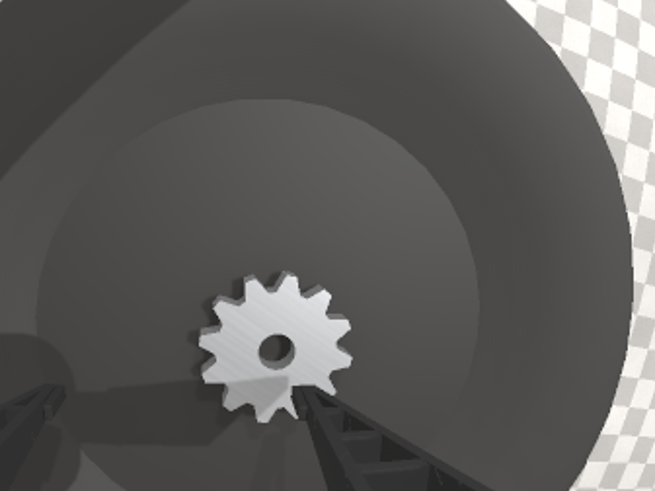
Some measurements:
### What depth does the camera see the spot at (525, 476) at?
(1) 308 millimeters
(2) 194 millimeters
(3) 490 millimeters
(2)

### Does the gear at (264, 320) fall at a range of less than 70 millimeters from the camera?
(1) Yes
(2) No
(2)

### Estimate, in the real 3D scene, the distance from the spot at (207, 396) to the plate at (231, 166).
(1) 72 millimeters
(2) 110 millimeters
(3) 168 millimeters
(1)

### Quick sanity check: the plate at (231, 166) more than 300 millimeters out from the camera?
(1) Yes
(2) No
(2)

### What's the 3D distance the spot at (525, 476) to the gear at (264, 320)?
(1) 111 millimeters
(2) 67 millimeters
(3) 183 millimeters
(4) 41 millimeters
(1)

### Give me the direct distance from the spot at (381, 6) to the spot at (577, 69).
(1) 123 millimeters
(2) 83 millimeters
(3) 38 millimeters
(4) 56 millimeters
(2)

### depth of the spot at (533, 178)
(1) 257 millimeters
(2) 183 millimeters
(3) 130 millimeters
(4) 361 millimeters
(2)

